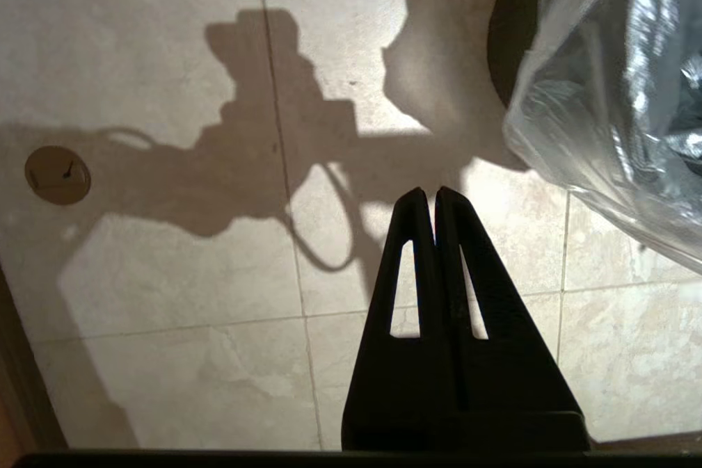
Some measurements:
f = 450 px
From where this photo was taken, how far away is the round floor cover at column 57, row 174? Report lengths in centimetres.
44.5 cm.
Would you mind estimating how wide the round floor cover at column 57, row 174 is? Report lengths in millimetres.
60 mm.
